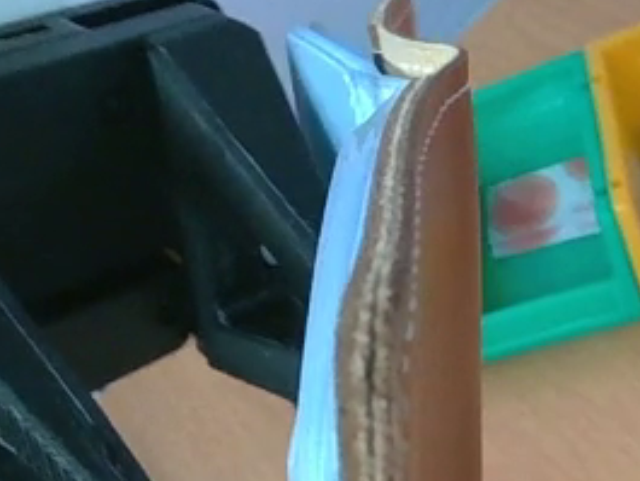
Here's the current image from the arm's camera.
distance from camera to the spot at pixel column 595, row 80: 60 cm
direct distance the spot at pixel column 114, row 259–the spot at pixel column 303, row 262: 5 cm
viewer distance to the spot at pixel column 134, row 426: 77 cm
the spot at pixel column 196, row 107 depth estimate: 16 cm
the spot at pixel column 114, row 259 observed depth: 18 cm
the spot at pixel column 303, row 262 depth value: 15 cm
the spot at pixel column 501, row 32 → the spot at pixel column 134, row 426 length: 44 cm
